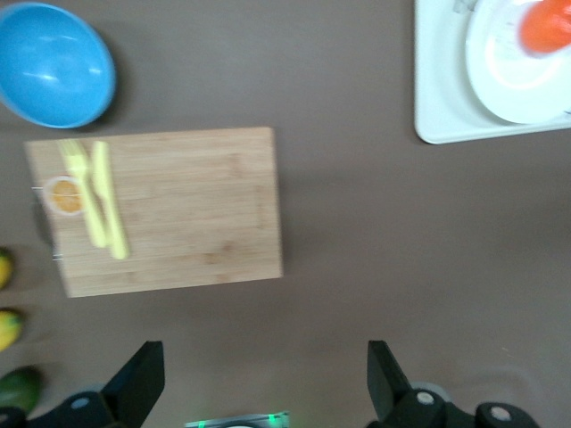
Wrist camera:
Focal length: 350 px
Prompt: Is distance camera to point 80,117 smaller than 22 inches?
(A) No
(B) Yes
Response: B

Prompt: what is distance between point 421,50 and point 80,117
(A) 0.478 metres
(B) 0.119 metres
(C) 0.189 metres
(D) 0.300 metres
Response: A

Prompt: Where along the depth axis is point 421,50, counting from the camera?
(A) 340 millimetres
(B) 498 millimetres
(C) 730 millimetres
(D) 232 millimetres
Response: B

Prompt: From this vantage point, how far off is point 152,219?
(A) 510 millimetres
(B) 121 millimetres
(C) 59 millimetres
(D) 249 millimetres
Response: A

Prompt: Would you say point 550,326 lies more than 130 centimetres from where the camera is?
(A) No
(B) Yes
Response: A

